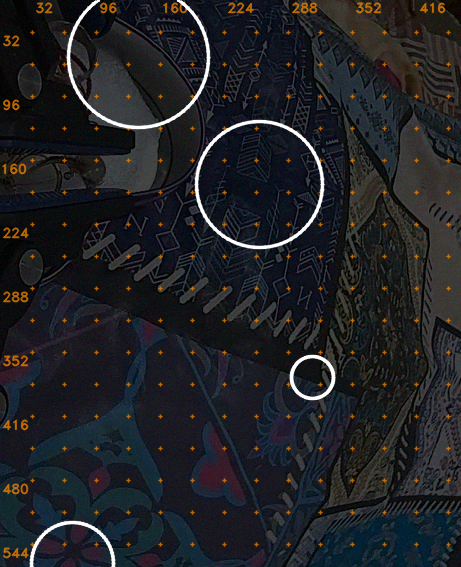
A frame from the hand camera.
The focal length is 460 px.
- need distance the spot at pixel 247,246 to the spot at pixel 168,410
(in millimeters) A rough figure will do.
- approximately 72 millimetres
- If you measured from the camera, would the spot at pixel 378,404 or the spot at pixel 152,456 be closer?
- the spot at pixel 152,456
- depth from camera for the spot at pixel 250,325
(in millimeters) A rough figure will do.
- approximately 183 millimetres
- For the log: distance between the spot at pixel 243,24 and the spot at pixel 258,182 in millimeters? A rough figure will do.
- approximately 89 millimetres
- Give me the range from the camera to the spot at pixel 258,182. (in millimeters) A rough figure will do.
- approximately 194 millimetres
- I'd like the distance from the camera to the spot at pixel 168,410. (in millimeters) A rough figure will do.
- approximately 162 millimetres
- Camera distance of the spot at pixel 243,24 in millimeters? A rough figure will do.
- approximately 206 millimetres
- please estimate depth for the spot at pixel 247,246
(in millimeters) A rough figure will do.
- approximately 185 millimetres
